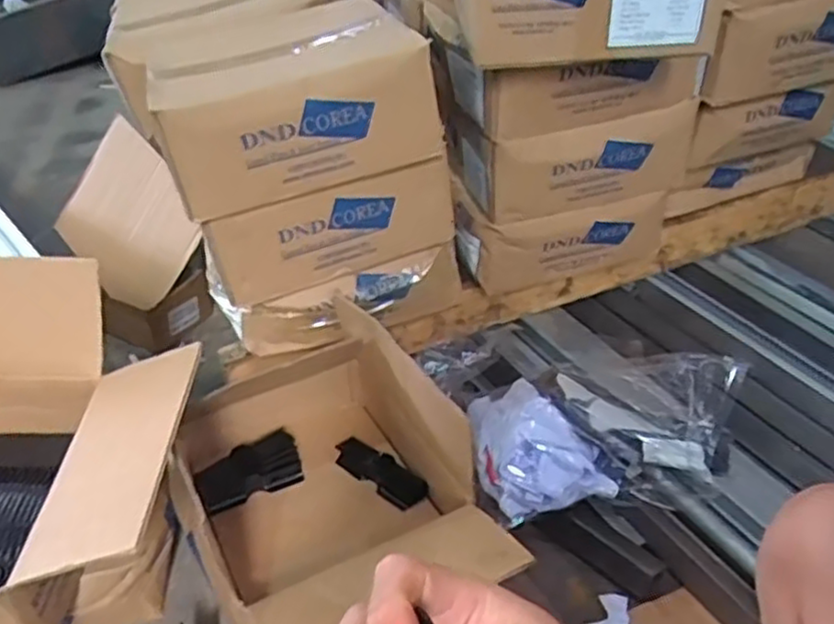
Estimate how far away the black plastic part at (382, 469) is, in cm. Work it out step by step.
Edges: (339, 442), (421, 501)
Physical size ≈ 13.4 cm
Size in the image = √((421 - 339)² + (501 - 442)²) = 101 px
Focal length ≈ 720 px
Distance = focal length · physical size / size in the image = 720 · 13.4 / 101 = 95.5 cm
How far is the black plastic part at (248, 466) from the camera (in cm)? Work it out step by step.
Edges: (196, 490), (298, 451)
Physical size ≈ 14.6 cm
Size in the image = √((298 - 196)² + (490 - 451)²) = 109 px
Distance = focal length · physical size / size in the image = 720 · 14.6 / 109 = 96.4 cm
